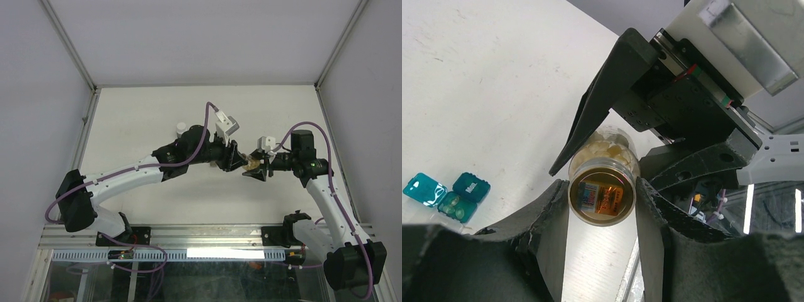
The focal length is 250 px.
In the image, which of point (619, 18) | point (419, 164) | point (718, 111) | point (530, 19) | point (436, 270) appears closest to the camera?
point (436, 270)

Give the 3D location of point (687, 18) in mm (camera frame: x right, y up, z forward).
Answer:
(42, 66, 120)

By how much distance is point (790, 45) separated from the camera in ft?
0.256

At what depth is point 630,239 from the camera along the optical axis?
0.094 metres

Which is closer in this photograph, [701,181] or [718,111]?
[718,111]

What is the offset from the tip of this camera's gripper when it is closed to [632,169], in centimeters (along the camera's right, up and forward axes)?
(1.9, 0.7, 1.1)

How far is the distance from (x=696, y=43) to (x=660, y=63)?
24 millimetres

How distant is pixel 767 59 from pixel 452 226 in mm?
350

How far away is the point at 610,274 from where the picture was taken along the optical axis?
36.5 cm

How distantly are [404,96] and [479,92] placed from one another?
0.097 meters

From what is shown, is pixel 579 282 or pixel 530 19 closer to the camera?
pixel 579 282

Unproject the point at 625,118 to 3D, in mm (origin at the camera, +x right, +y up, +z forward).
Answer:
(19, 30, 215)

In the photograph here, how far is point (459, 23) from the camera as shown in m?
0.421

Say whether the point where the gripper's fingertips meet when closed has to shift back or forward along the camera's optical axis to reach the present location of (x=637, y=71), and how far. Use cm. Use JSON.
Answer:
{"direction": "back", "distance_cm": 1.9}

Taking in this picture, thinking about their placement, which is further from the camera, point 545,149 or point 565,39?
point 565,39

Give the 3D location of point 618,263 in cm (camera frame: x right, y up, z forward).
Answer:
(2.3, -16.8, 37.5)

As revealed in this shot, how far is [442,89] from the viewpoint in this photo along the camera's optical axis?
37.1cm

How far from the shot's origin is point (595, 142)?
0.173 metres

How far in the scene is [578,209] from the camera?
109 mm

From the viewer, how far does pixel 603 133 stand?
0.186m

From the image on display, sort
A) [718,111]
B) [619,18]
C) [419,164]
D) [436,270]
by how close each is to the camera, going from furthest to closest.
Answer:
[619,18]
[419,164]
[718,111]
[436,270]

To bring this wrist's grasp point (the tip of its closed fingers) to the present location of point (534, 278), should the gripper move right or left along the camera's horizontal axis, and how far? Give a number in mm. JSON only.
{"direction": "left", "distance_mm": 16}

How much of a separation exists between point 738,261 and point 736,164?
0.126 meters

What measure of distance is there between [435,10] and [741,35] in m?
0.509

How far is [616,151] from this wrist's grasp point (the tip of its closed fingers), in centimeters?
2.6

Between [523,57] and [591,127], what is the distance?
1.137 ft

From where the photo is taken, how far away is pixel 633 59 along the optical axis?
127 millimetres
